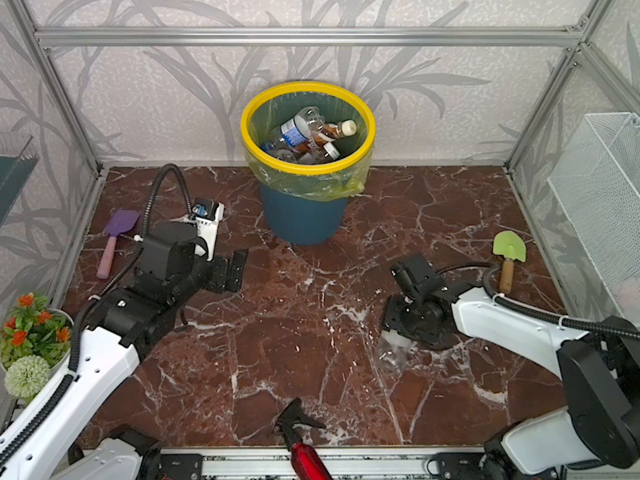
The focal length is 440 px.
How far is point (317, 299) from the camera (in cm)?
97.7
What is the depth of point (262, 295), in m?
0.982
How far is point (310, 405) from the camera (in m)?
0.830
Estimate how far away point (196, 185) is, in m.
1.207
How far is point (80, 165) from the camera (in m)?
1.233
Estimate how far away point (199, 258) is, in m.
0.669
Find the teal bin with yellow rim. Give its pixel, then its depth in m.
(307, 159), 0.998 m
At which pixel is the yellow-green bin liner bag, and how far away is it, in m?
(313, 154), 0.992 m
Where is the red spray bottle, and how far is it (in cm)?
(292, 418), 80.1 cm
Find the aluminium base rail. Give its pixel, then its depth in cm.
(199, 478), 74.7 cm
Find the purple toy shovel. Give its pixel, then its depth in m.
(119, 221), 1.093 m
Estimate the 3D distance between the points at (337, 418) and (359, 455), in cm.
7.0
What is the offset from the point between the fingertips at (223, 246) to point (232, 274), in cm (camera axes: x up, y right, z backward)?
-3.7, 2.6, 8.4
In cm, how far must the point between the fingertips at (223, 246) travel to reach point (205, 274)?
12.3
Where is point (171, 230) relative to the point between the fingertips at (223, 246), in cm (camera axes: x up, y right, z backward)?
4.0, -4.1, 19.9
